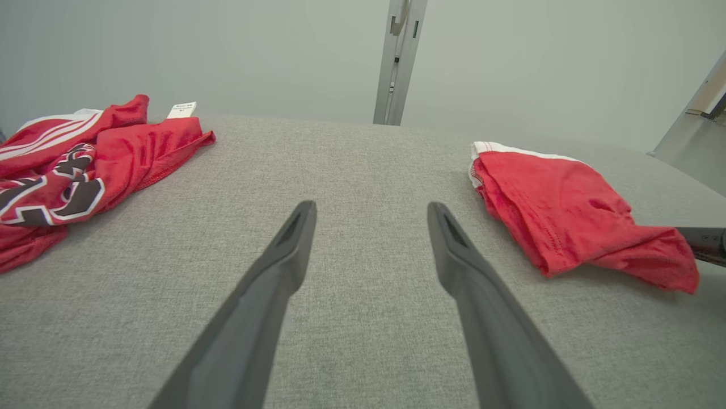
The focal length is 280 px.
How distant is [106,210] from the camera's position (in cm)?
21.9

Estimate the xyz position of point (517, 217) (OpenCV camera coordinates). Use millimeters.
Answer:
(130, 19, 232)

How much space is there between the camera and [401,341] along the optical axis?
17.2 centimetres

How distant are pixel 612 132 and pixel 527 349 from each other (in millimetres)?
1142

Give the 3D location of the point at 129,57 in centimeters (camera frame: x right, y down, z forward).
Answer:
(-53.4, -31.3, 60.3)

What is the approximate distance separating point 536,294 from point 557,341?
35 mm

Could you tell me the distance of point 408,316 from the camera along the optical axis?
18.4cm

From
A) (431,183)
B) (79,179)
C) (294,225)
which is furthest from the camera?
(431,183)

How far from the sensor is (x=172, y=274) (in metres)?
0.186

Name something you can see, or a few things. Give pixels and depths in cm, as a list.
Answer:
- garment [562, 209]: 22.8 cm

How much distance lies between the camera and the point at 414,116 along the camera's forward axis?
76.1cm

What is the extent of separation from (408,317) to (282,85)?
0.652 meters

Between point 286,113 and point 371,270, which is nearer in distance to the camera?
point 371,270

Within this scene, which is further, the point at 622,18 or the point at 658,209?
the point at 622,18

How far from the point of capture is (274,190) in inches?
10.42

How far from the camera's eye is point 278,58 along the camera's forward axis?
645 mm

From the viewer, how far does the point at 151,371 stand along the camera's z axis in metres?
0.143

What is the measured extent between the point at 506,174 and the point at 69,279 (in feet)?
1.168
